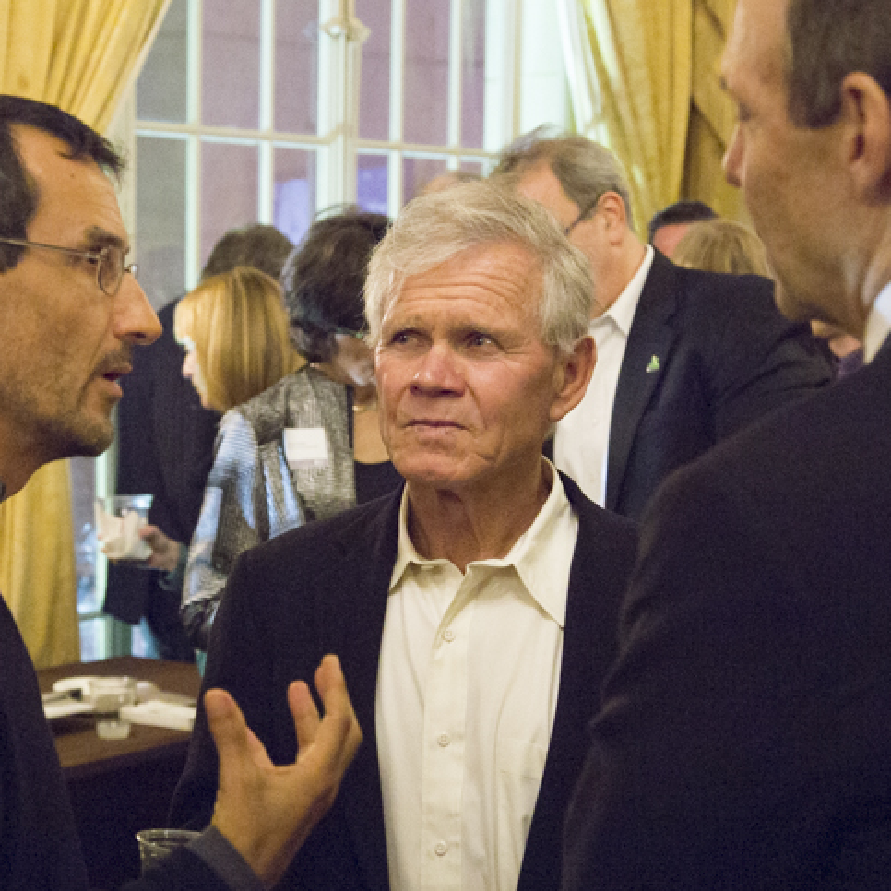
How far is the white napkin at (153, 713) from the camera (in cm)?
307.6
